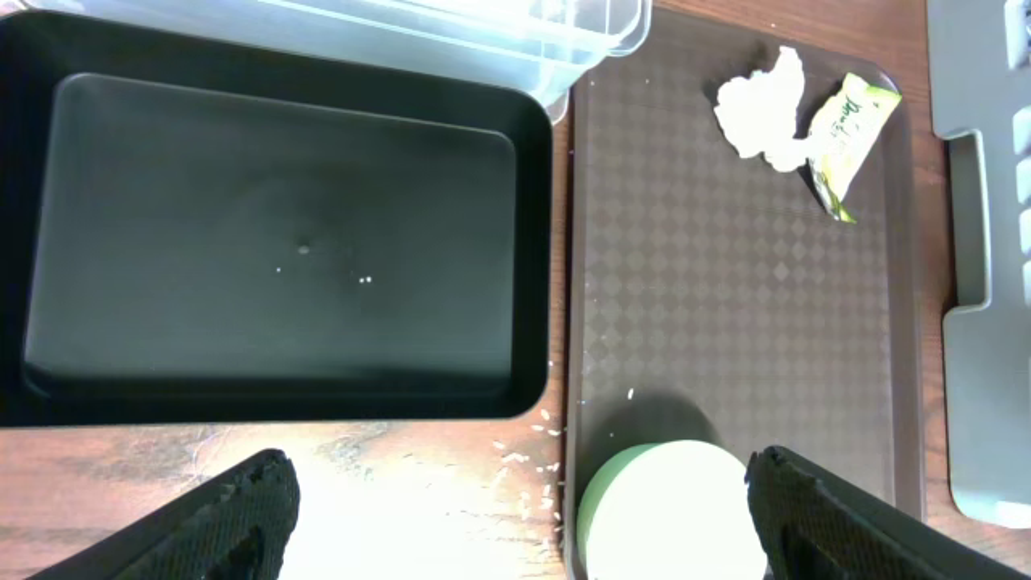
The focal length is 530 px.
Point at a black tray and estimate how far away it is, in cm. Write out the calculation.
Location: (277, 208)
Edges: (275, 52), (275, 419)
Span in pixels = 419 - 52 = 367 px
Real span: about 19.4 cm
Distance from the camera = focal length * real span / span in pixels = 530 * 19.4 / 367 = 28.0 cm
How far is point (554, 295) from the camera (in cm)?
33.4
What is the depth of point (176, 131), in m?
0.279
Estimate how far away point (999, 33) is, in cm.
41.6
